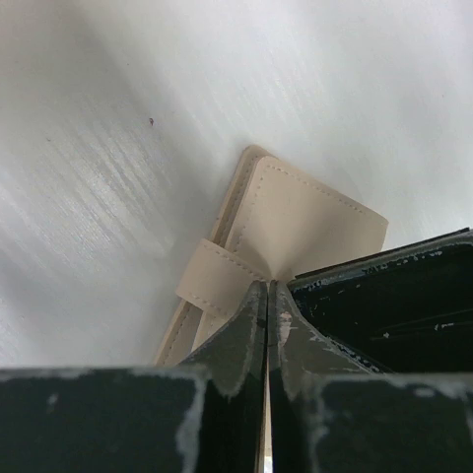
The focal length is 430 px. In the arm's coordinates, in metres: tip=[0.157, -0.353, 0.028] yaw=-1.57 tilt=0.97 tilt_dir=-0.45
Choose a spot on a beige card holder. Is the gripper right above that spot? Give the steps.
Beige card holder: at (292, 229)
Going straight down, the gripper lands at: (236, 282)
Offset right in the picture ≈ 0.014 m
Offset up in the picture ≈ 0.021 m
Picture right, in the arm's axes = (cos(yaw), sin(yaw)) = (cos(-1.57), sin(-1.57)) = (0.001, -1.000)
Picture up, in the arm's axes = (-sin(yaw), cos(yaw)) = (1.000, 0.001)
Move = offset right · picture right + offset up · picture up = 0.014 · (0.001, -1.000) + 0.021 · (1.000, 0.001) = (0.021, -0.014) m
Target = tip + move = (0.157, -0.353) + (0.021, -0.014) = (0.178, -0.367) m
Distance to move = √(0.021² + (-0.014)²) = 0.025 m
Lined up (within 0.02 m)? 0.025 ≥ 0.02, so no
